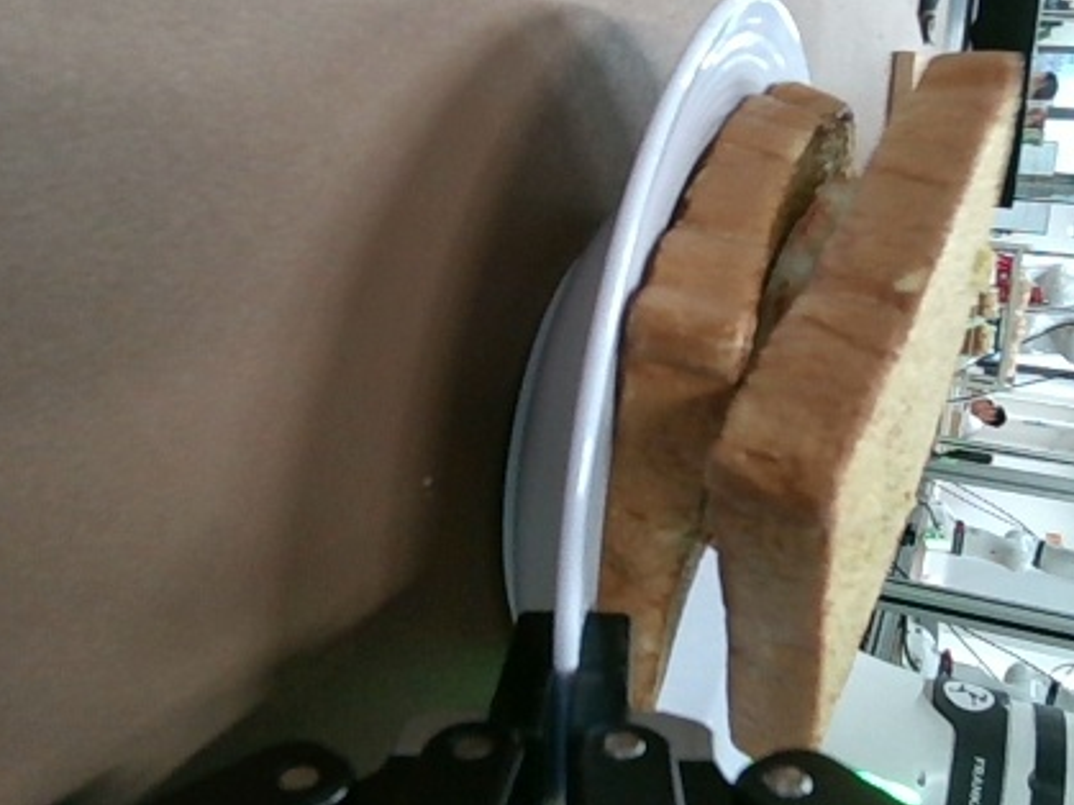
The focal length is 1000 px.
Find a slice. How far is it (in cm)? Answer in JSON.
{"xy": [834, 419], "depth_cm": 14.2}
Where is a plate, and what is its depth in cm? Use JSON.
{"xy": [747, 47], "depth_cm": 19.9}
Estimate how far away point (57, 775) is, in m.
0.104
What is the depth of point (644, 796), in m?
0.107
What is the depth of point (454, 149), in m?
0.166
